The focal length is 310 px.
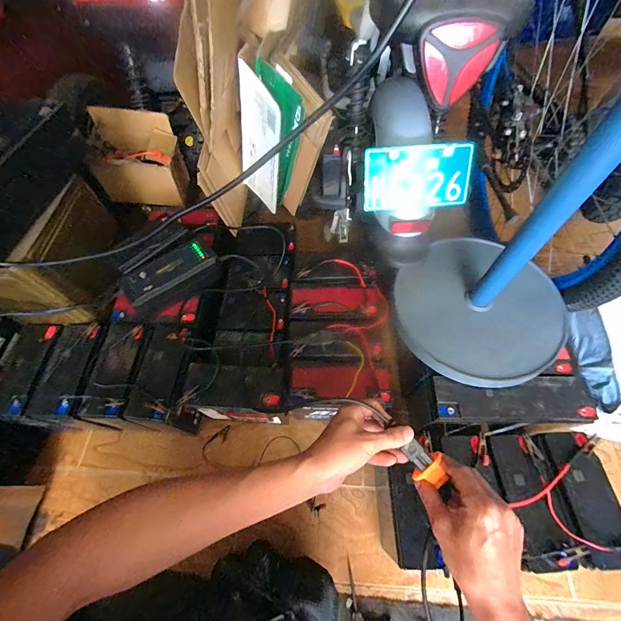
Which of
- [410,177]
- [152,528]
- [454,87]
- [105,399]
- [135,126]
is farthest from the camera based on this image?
[135,126]

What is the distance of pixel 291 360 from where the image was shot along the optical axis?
566mm

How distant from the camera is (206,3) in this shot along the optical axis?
398 mm

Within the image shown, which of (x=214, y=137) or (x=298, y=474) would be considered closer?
(x=298, y=474)

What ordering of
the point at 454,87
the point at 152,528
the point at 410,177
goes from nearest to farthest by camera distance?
1. the point at 152,528
2. the point at 454,87
3. the point at 410,177

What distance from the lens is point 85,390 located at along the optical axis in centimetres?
55.1

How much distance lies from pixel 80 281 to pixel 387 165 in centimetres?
56.9

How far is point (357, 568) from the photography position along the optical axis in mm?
548

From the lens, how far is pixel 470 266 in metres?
0.59

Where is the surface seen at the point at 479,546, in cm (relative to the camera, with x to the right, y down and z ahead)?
(16.4, 23.0, 30.3)

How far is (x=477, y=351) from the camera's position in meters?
0.54

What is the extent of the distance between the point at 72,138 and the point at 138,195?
185 mm

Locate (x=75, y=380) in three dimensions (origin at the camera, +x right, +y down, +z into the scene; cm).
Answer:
(-42.2, 12.5, 56.1)

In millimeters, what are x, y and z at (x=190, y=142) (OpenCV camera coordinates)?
(-311, -436, 809)

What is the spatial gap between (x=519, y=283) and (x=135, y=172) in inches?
32.85

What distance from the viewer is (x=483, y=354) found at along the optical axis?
53.3cm

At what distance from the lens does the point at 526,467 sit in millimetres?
469

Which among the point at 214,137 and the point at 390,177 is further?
the point at 214,137

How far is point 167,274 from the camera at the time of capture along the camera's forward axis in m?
0.61

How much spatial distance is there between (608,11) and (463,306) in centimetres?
49.3

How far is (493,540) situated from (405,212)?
1.421 feet

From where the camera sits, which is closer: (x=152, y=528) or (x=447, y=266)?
(x=152, y=528)

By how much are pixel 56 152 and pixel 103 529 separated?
609 mm
